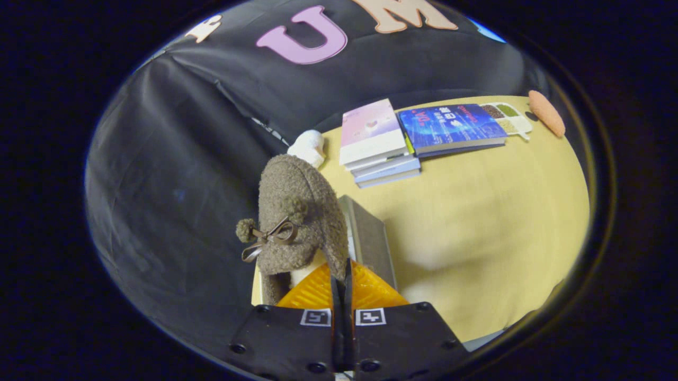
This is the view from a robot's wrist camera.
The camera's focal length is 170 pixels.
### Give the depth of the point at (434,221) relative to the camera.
Estimated at 32 cm.

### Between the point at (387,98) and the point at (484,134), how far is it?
~49 cm

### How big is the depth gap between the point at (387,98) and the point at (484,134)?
34 cm farther.

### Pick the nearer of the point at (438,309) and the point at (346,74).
The point at (438,309), by the look of it.

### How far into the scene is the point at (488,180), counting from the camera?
Somewhere near 28 cm.

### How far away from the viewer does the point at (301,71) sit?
Roughly 50 cm from the viewpoint.

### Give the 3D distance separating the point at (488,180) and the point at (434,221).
It's about 17 cm.

